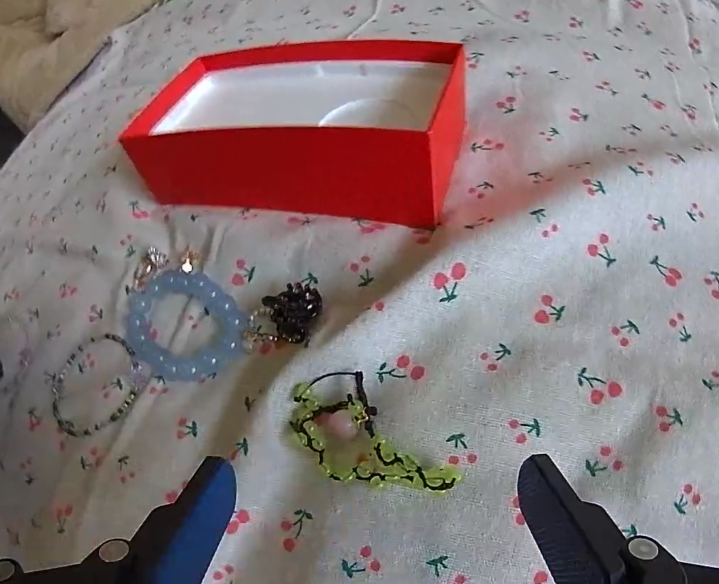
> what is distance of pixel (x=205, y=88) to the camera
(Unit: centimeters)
It's roughly 25.9 cm from the lens.
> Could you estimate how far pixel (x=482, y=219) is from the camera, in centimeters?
That's 18.7 cm.
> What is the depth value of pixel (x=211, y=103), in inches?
It's about 9.8 in away.
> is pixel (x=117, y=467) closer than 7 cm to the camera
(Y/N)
N
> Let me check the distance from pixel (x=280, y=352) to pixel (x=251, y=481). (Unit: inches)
Straight line: 2.3 in.
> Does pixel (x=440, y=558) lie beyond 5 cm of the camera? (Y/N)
Y
